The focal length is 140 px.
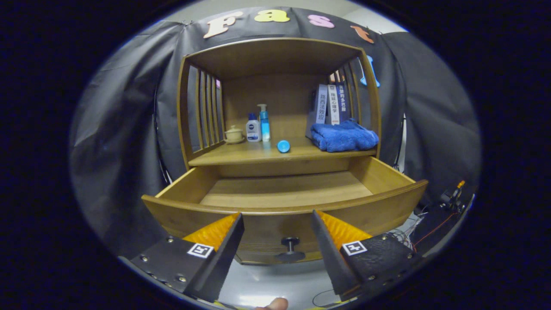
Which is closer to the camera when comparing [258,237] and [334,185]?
[258,237]

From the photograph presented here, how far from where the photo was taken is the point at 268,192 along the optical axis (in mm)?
380

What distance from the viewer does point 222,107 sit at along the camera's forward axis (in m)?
0.601

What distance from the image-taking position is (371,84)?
287 mm

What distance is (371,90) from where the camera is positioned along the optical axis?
0.978 feet

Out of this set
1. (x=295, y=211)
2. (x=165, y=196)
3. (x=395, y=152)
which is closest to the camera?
(x=295, y=211)

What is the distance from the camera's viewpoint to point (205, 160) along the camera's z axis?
0.342m

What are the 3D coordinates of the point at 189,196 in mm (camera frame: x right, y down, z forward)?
(-218, 100, 282)

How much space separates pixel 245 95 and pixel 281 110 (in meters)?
0.199

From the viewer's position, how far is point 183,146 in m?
0.303

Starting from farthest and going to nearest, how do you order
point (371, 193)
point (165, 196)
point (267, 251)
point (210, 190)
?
point (210, 190) > point (371, 193) > point (165, 196) > point (267, 251)

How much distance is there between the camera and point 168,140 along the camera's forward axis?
21.02 inches

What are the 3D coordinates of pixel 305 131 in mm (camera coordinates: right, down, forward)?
(131, -164, 674)

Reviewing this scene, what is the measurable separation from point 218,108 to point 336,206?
2.158ft

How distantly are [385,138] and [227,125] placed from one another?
3.174ft

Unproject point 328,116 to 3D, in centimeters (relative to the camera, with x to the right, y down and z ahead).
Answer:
(19.0, -19.5, 49.7)

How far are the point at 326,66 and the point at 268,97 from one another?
12.84 inches

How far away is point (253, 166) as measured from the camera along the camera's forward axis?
454 mm

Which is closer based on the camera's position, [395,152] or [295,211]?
[295,211]

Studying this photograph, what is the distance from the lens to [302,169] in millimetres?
462

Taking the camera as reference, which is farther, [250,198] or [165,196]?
[250,198]

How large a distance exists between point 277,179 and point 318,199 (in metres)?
0.170

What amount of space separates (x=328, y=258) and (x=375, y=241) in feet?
0.117
